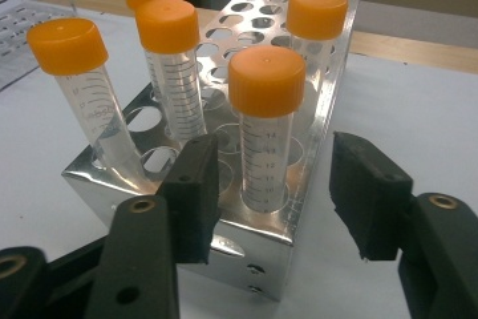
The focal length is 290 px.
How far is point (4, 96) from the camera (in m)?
0.278
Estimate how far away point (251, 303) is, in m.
0.155
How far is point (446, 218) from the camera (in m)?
0.065
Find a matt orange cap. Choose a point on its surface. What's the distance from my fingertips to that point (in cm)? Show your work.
Where the fingertips would meet: at (277, 176), depth ≈ 11.2 cm
Matt orange cap: at (316, 16), depth ≈ 9.8 cm
Forward = object depth − fingertip depth = 9.8 − 11.2 = -1.4 cm
Right of the fingertips ≈ 1.2 cm
Down from the fingertips ≈ -5.5 cm
Total distance = √(forward² + right² + down²) = √((-1.4)² + 1.2² + (-5.5)²) = 5.8 cm
